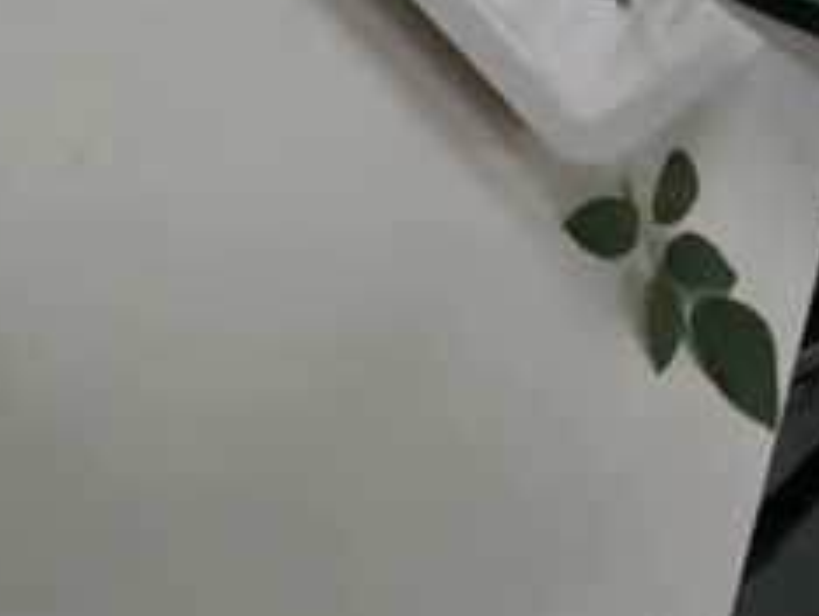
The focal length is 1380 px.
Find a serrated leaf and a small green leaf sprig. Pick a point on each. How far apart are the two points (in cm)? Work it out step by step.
Serrated leaf: pixel (740, 355), depth ≈ 68.2 cm
Small green leaf sprig: pixel (687, 292), depth ≈ 67.7 cm
Gap in the image plane ≈ 4.1 cm
Depth gap = 68.2 − 67.7 = 0.5 cm
Distance = √(gap in the image plane² + depth gap²) = √(4.1² + 0.5²) = 4.1 cm
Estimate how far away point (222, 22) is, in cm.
54.7
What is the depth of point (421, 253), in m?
0.56
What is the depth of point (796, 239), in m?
0.80
